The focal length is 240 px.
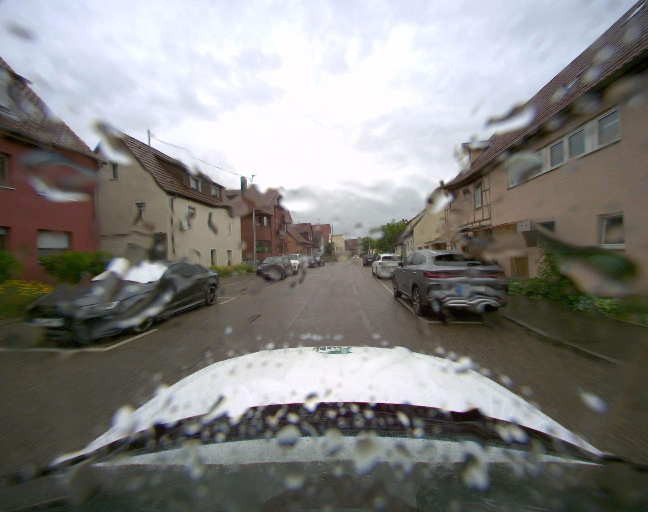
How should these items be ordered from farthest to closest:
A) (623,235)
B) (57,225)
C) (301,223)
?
(301,223) → (57,225) → (623,235)

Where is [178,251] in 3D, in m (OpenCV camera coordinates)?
(-9.34, -0.21, 15.06)

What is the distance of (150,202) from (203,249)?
440 cm

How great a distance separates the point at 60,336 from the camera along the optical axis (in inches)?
160

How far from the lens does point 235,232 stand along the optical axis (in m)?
22.1

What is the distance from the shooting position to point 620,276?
248 inches

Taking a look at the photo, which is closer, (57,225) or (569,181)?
(569,181)

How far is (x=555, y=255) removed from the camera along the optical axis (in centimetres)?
670

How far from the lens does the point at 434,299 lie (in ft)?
17.7

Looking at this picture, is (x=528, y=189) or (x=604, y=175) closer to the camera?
(x=604, y=175)

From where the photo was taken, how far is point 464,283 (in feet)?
17.3

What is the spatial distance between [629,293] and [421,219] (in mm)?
25776

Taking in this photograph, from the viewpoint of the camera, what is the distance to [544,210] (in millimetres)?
8799

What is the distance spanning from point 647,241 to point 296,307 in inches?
345

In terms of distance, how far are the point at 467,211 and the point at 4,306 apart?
1932 centimetres

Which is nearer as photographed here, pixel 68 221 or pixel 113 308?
pixel 113 308

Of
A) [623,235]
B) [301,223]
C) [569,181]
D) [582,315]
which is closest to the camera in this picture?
[582,315]

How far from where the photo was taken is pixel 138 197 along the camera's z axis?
47.5 feet

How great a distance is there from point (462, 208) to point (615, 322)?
11.9m

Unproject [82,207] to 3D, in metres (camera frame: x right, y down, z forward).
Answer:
(-10.08, -1.92, 9.95)

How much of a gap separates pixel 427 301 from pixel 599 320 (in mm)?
3786

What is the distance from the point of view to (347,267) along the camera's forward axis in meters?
29.7

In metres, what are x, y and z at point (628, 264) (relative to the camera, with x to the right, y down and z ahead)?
(7.54, 0.24, 6.10)
